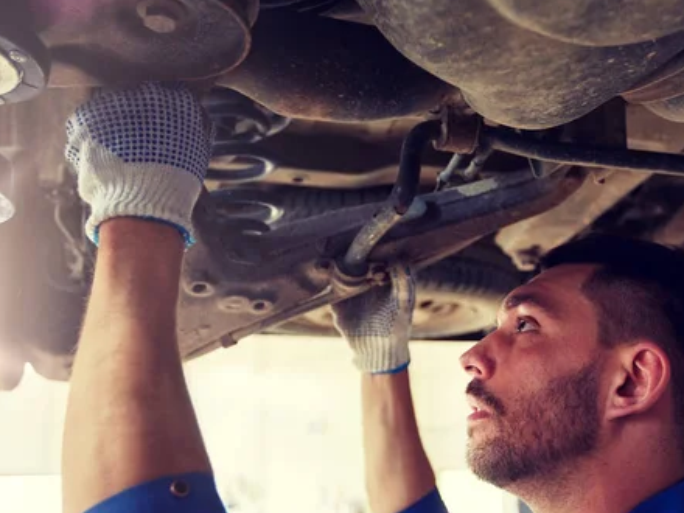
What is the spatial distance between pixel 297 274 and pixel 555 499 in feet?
1.59

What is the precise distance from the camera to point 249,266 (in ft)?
3.89

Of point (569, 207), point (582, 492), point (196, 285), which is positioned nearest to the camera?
point (582, 492)

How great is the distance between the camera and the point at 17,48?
0.63 meters

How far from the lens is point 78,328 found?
1.30 m

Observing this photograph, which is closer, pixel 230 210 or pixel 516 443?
pixel 516 443

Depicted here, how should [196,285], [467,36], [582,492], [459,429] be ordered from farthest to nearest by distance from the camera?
[459,429] → [196,285] → [582,492] → [467,36]

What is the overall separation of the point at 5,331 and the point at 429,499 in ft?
2.34

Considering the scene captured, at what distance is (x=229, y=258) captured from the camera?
117 cm

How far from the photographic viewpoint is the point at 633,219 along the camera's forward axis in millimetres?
1548

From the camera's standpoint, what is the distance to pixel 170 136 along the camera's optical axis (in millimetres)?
750

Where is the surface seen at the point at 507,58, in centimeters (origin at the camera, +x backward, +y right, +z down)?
(-64, 13, -16)

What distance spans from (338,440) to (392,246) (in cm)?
546

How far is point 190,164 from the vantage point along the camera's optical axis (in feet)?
2.51

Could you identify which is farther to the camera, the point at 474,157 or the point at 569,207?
the point at 569,207

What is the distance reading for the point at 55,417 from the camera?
583 centimetres

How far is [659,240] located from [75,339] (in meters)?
1.08

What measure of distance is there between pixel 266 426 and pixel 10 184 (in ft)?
19.4

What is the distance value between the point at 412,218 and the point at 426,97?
298mm

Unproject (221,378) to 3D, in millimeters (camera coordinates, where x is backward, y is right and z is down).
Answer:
(-6412, -955, 970)

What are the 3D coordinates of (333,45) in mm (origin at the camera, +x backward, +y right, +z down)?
(-873, -9, -226)

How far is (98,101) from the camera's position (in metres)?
0.74

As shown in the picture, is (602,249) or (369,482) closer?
(602,249)
